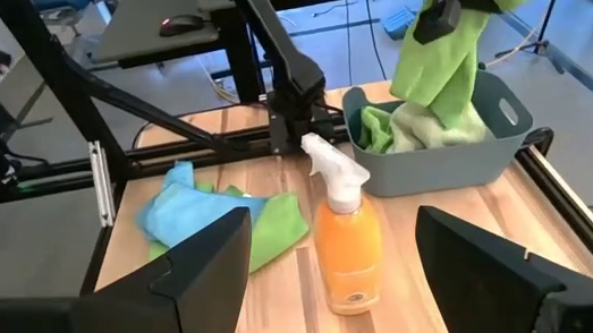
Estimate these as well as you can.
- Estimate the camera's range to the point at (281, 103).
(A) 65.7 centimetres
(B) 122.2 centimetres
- A
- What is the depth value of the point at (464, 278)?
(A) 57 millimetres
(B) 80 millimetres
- B
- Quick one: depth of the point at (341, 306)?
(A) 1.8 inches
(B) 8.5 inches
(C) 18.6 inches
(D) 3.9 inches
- C
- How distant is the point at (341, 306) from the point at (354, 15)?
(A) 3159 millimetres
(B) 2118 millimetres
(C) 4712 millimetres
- A
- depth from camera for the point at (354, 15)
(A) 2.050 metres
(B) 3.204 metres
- B
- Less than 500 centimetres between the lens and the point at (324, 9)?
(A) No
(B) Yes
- B
